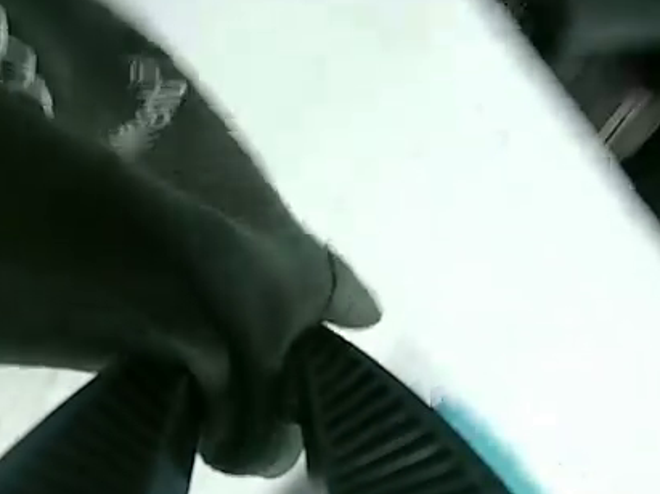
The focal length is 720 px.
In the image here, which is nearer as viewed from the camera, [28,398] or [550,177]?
[28,398]

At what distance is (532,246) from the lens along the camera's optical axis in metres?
0.437

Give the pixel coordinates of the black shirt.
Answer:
(36, 252)

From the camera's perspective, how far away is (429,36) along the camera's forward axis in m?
0.423

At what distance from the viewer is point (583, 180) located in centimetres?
46.0

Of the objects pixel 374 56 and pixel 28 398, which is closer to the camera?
pixel 28 398

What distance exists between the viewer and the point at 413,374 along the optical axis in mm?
392

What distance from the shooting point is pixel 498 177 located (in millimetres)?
433

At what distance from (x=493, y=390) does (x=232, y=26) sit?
0.802ft

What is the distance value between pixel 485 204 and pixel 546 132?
68 mm

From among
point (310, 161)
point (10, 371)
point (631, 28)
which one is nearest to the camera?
point (10, 371)

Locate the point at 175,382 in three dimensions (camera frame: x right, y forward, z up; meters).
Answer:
(-0.024, 0.114, -0.021)

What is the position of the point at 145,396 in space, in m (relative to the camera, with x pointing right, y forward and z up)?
(-0.028, 0.109, -0.023)

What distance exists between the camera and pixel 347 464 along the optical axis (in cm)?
9.5

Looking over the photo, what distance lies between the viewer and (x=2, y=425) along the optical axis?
303 millimetres

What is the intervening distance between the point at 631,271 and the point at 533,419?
0.395 ft

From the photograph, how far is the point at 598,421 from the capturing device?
1.445 ft

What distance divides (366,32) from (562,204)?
16.0 cm
